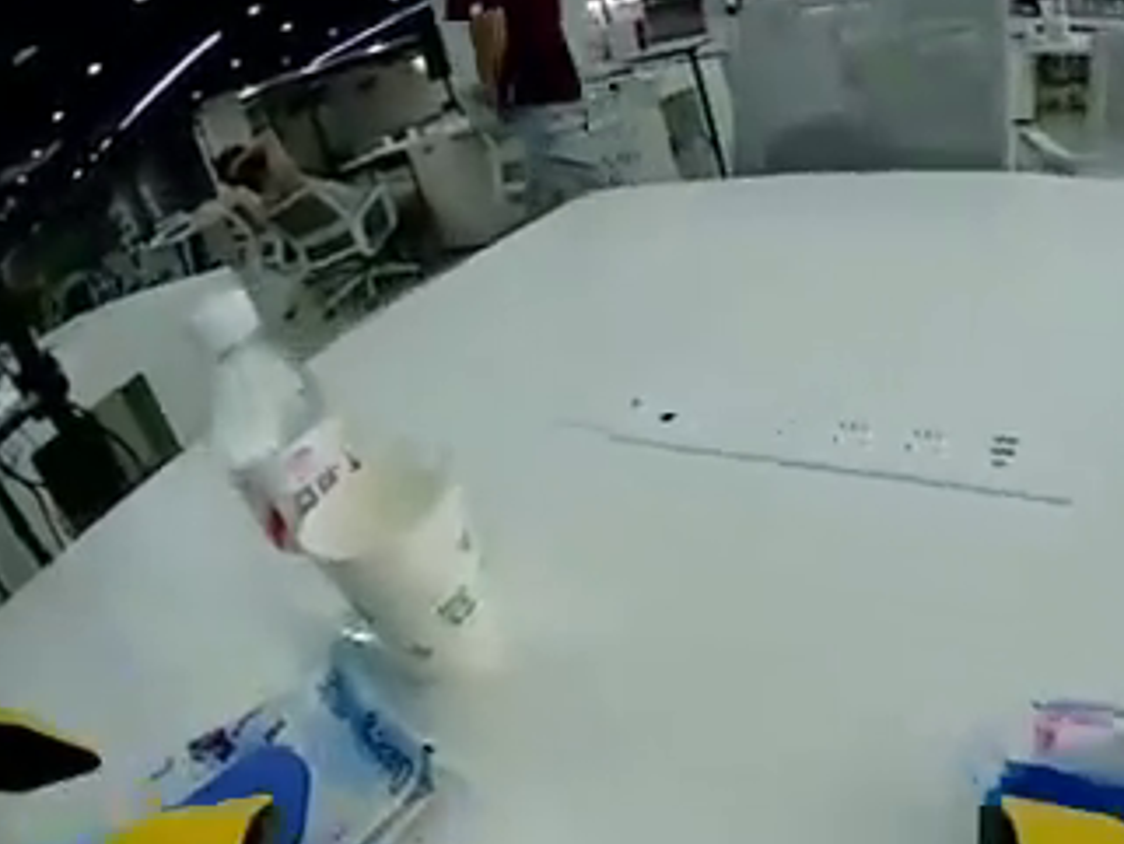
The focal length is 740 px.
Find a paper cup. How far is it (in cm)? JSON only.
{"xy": [425, 625], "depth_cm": 30.0}
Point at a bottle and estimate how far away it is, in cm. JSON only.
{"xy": [285, 450], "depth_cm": 30.0}
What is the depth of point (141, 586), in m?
0.475
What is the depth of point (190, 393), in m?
1.924
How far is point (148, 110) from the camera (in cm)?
440.6
